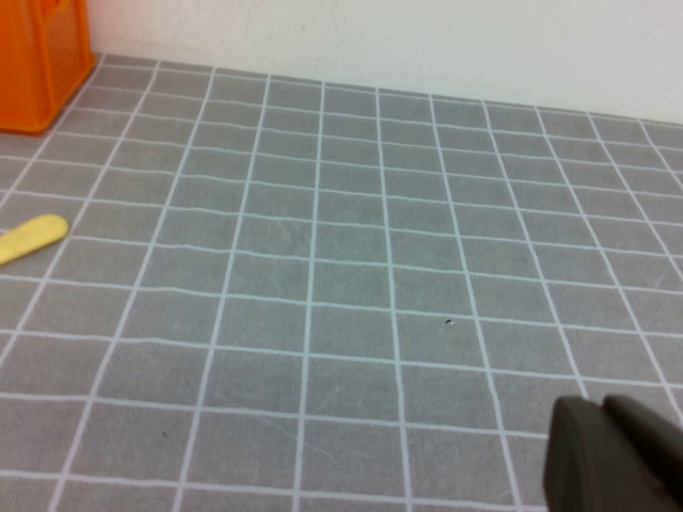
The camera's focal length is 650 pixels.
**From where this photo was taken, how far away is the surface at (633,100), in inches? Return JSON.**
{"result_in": 26.0}

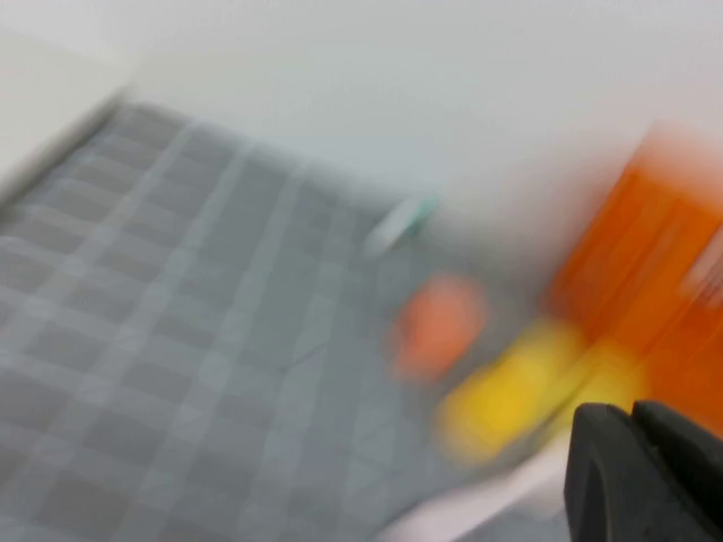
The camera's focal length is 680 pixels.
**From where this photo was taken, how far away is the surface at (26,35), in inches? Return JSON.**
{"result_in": 22.4}

